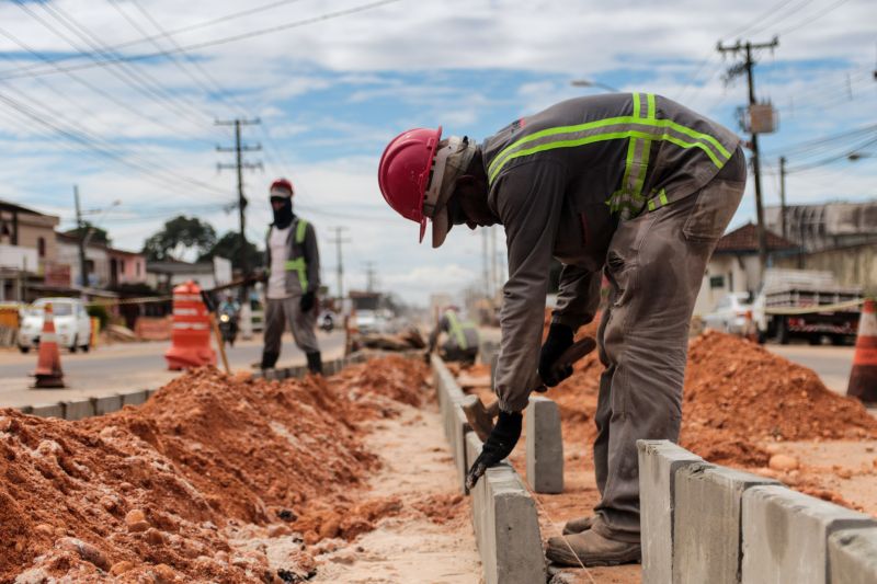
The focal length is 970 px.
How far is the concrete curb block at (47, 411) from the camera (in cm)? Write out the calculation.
Opposite edges: (31, 410), (63, 410)
Physical size ≈ 20.3 cm
Apparent size = 63 − 31 = 32 px
Distance from the camera = focal length × physical size / apparent size = 970 × 20.3 / 32 = 615.3 cm
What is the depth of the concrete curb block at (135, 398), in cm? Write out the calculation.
Opposite edges: (121, 400), (152, 394)
Physical size ≈ 24.4 cm
Apparent size = √((152 − 121)² + (400 − 394)²) = 32 px
Distance from the camera = focal length × physical size / apparent size = 970 × 24.4 / 32 = 739.6 cm
